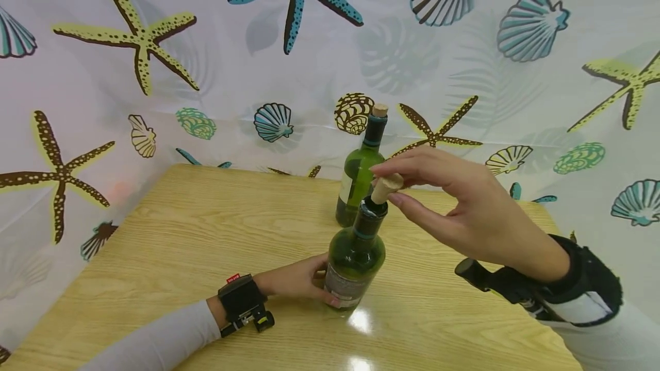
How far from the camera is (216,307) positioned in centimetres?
36.0

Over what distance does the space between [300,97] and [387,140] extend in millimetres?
204

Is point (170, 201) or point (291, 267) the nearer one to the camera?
point (291, 267)

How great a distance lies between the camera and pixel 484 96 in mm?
471

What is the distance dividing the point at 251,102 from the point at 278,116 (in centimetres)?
6.2

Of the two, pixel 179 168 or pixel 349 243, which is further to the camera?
pixel 179 168

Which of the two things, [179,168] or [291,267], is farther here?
[179,168]

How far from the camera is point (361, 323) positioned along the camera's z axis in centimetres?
44.1

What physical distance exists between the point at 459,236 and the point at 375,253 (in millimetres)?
147

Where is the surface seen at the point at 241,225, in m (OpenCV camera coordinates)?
(-0.191, 0.100, 0.571)

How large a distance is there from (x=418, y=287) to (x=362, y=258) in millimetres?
242

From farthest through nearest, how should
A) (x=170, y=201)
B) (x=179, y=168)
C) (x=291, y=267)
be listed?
(x=179, y=168) > (x=170, y=201) > (x=291, y=267)

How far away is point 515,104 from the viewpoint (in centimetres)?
48.0

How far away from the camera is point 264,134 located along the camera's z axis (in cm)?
57.8

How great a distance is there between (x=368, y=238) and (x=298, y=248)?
0.281 metres

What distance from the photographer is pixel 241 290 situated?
0.444m

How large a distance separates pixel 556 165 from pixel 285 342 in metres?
0.696

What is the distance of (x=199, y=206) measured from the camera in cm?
60.2

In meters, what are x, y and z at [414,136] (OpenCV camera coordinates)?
(0.179, -0.111, 0.535)

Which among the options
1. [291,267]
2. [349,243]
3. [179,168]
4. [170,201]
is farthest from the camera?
[179,168]

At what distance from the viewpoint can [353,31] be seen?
0.407 metres

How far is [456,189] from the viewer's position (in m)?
0.189

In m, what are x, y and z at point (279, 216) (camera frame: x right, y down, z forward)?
(-0.114, 0.081, 0.596)
